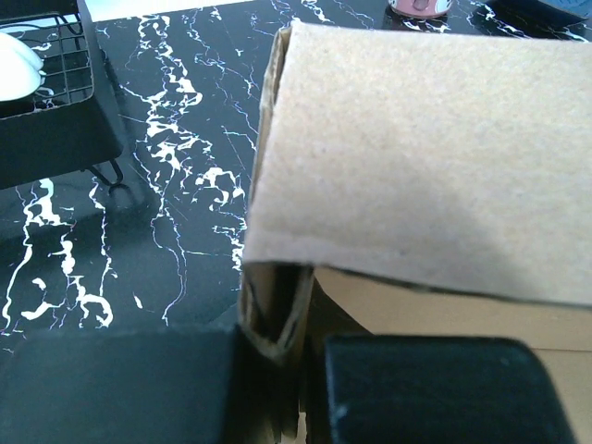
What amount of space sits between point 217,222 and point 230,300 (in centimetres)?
6.3

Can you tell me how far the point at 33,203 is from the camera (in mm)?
273

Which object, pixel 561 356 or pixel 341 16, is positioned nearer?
pixel 561 356

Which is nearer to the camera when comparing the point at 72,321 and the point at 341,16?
the point at 72,321

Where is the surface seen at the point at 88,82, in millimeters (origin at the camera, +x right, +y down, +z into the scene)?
(-217, -148, 371)

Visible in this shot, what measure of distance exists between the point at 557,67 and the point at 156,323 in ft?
0.728

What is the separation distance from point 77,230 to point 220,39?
0.950 ft

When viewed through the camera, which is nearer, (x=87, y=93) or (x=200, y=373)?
(x=200, y=373)

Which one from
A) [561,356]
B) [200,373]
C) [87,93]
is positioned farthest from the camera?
[87,93]

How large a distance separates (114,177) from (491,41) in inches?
11.39

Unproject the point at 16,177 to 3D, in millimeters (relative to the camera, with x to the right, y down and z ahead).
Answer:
(-192, -33, 244)

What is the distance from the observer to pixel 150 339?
3.6 cm

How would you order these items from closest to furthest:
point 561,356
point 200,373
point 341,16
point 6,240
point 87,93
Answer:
point 200,373, point 561,356, point 6,240, point 87,93, point 341,16

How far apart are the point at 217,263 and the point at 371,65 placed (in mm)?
201

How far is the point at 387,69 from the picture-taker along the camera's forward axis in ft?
0.200

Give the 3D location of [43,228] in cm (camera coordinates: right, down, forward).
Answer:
(-18.4, 0.3, 25.9)

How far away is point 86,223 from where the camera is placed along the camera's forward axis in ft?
0.860

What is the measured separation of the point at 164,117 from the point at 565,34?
1.616 feet

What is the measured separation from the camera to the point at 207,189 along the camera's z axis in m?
0.284

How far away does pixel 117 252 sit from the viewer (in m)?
0.248

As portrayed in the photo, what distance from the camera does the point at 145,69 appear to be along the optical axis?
15.19 inches

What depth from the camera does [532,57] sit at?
6.4 centimetres

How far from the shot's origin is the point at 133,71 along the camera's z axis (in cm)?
38.3
